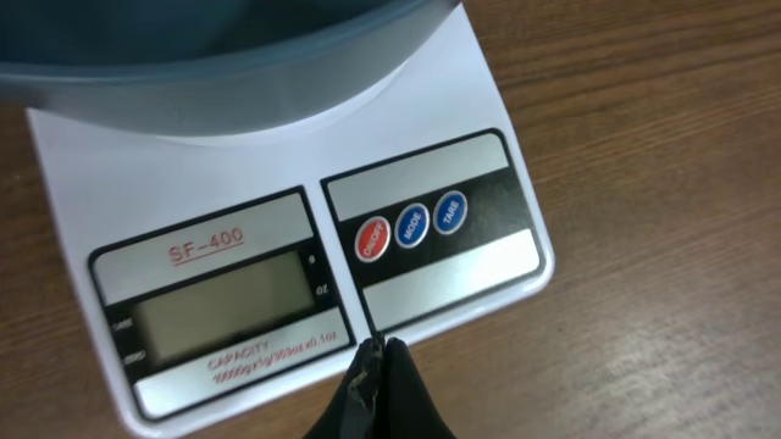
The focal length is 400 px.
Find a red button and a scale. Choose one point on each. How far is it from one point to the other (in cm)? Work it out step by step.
Red button: at (372, 239), depth ≈ 13.5 cm
Scale: at (337, 227), depth ≈ 13.3 cm
Gap across the image ≈ 1.3 cm
Depth gap = 13.5 - 13.3 = 0.2 cm
Distance = sqrt(gap across the image^2 + depth gap^2) = sqrt(1.3^2 + 0.2^2) = 1.3 cm
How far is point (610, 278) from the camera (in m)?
0.17
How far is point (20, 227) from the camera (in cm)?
13.7
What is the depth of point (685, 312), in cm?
16.8
